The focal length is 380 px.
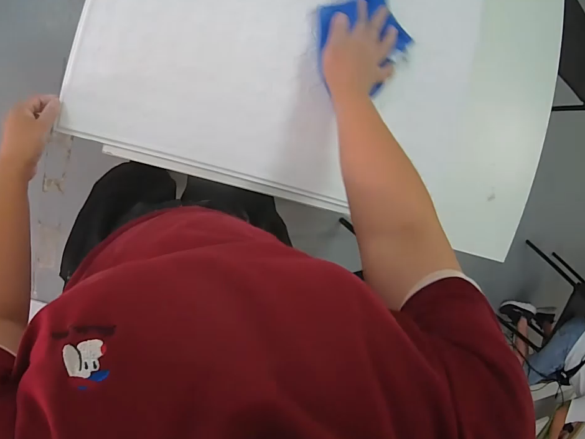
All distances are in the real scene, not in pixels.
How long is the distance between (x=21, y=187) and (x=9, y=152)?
0.133ft

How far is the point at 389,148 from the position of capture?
0.407m

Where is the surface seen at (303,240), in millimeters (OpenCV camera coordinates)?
(30, 55, 1007)

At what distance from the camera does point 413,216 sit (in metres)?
0.361

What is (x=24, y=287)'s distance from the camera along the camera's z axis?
0.321 m

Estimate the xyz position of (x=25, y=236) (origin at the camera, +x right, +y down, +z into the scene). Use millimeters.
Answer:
(-282, 23, 336)

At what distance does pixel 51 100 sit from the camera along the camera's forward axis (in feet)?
1.246

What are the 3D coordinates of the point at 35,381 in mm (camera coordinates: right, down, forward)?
(-129, 89, 154)

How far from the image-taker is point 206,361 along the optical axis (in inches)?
7.49

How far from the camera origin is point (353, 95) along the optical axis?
1.410 ft

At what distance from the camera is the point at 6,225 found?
0.301 m

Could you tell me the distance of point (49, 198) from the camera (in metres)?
1.069

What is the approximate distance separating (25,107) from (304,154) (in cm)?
36.4

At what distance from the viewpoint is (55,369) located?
6.36 inches
